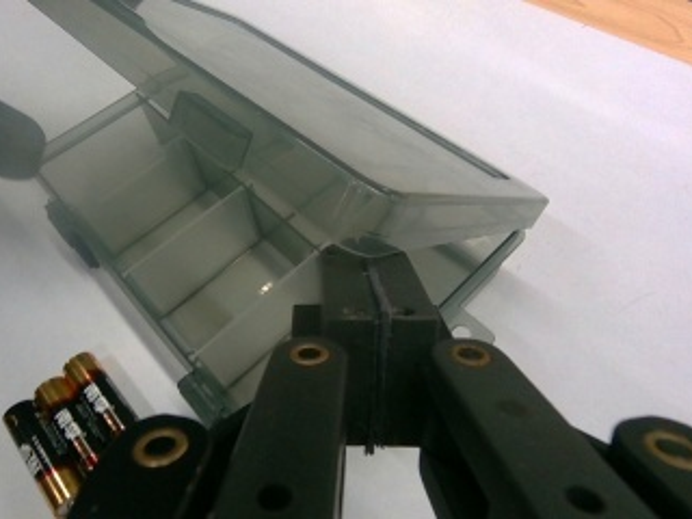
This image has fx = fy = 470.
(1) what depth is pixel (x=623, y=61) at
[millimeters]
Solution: ~295 mm
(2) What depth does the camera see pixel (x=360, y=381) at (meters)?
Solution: ~0.081 m
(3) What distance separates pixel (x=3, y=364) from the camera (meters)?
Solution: ~0.208 m
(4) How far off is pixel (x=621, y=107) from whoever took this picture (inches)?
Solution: ~10.8 in
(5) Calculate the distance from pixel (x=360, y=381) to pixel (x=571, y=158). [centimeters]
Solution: ~22.4 cm
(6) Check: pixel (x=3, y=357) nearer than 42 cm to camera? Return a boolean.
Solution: True
